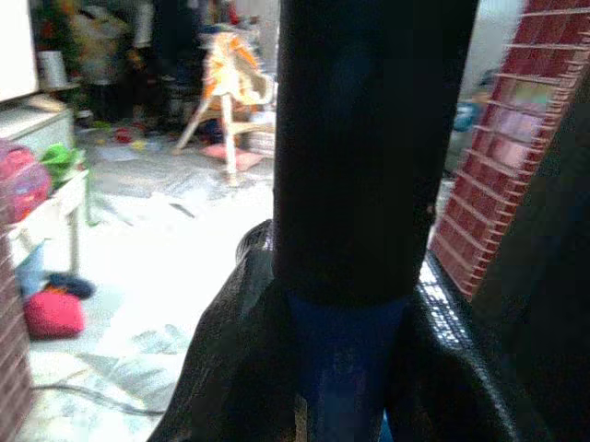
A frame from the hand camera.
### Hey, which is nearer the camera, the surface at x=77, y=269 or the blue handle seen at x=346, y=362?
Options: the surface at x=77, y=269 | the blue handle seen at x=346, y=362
the blue handle seen at x=346, y=362

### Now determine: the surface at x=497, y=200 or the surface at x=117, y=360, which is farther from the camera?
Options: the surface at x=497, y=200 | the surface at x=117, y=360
the surface at x=117, y=360

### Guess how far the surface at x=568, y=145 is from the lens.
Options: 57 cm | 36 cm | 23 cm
57 cm

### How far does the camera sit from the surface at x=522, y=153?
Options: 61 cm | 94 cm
61 cm

